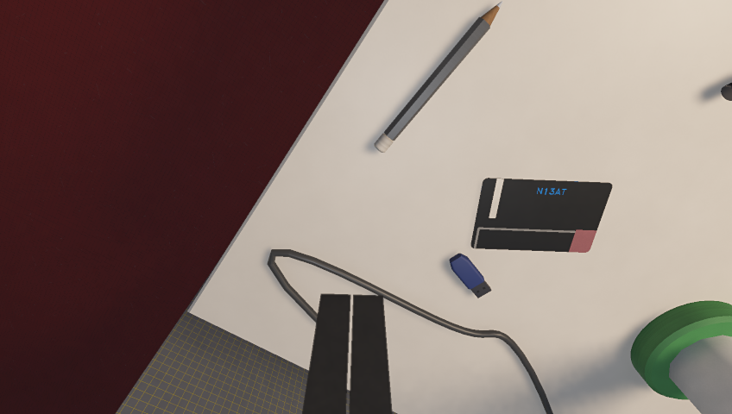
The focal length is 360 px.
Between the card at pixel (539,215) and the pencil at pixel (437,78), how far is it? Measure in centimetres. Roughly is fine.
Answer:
About 12 centimeters
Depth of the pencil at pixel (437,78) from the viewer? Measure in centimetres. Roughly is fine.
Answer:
About 20 centimeters
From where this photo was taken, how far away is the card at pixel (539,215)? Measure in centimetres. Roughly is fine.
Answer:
About 25 centimeters
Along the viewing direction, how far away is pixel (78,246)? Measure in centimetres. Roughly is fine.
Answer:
About 122 centimeters
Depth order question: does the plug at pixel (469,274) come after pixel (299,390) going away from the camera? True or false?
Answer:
False
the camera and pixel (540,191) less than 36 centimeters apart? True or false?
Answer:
True
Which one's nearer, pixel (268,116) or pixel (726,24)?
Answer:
Pixel (726,24)
